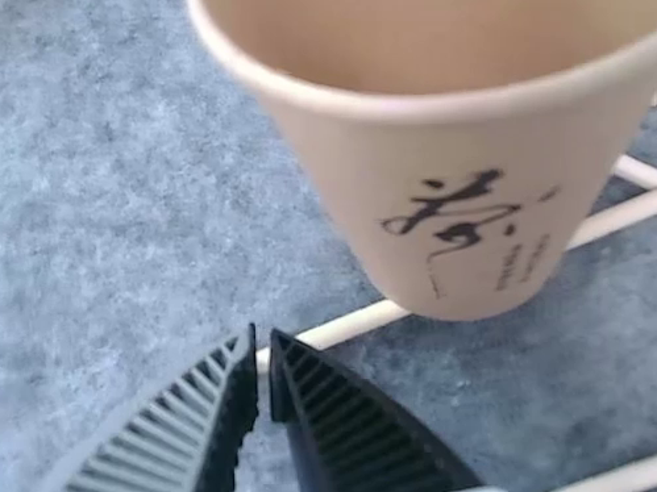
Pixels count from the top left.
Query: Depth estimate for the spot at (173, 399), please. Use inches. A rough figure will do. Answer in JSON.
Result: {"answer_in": 4}
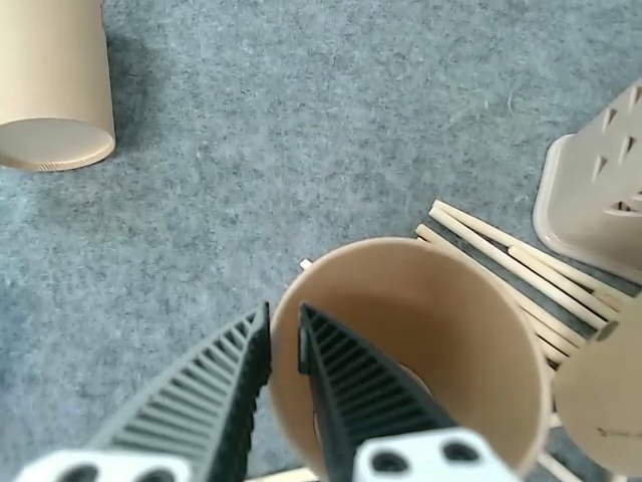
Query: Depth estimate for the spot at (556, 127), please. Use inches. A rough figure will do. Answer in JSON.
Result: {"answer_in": 10}
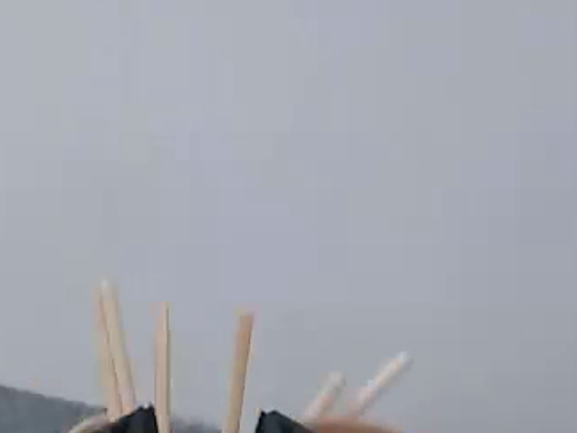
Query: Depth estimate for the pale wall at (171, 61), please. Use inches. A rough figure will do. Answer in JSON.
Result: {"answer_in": 17}
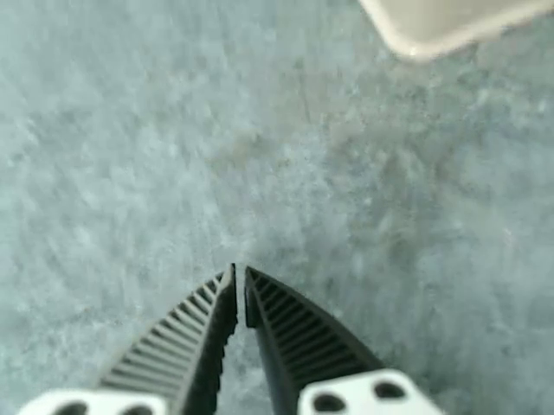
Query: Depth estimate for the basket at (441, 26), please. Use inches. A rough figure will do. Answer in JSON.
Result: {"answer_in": 6}
